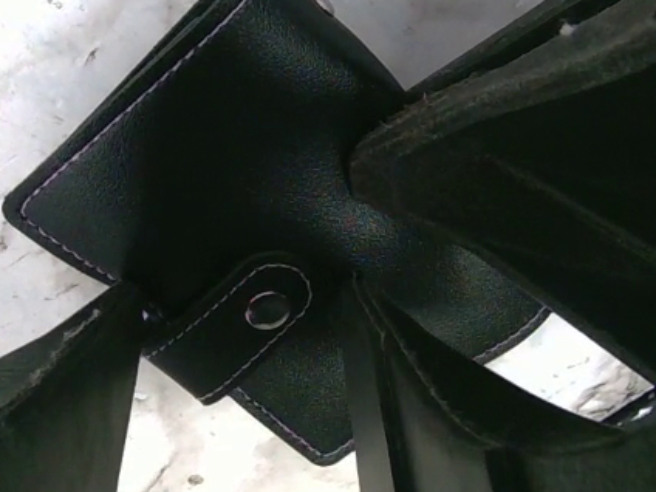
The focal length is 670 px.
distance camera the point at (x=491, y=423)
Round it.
Depth: 7 centimeters.
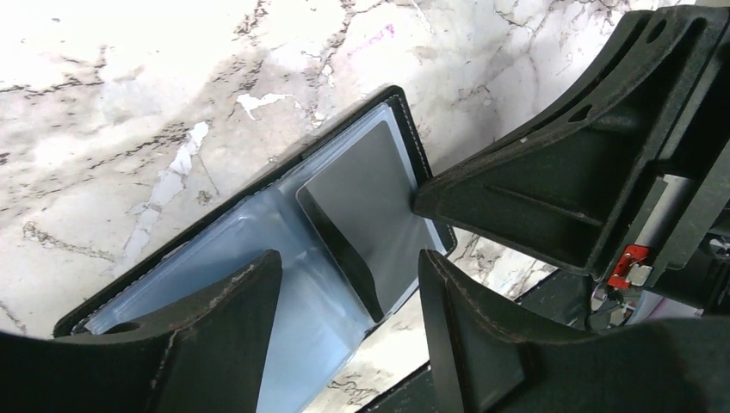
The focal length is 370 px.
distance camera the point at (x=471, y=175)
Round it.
Depth: 16 centimeters.
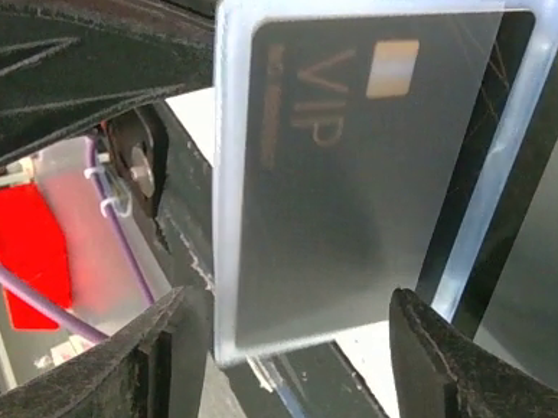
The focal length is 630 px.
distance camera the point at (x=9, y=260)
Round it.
Depth: 72 centimeters.
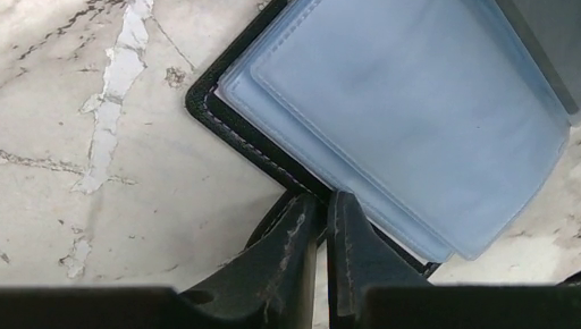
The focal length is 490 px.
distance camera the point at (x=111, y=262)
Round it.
Depth: 15 centimeters.
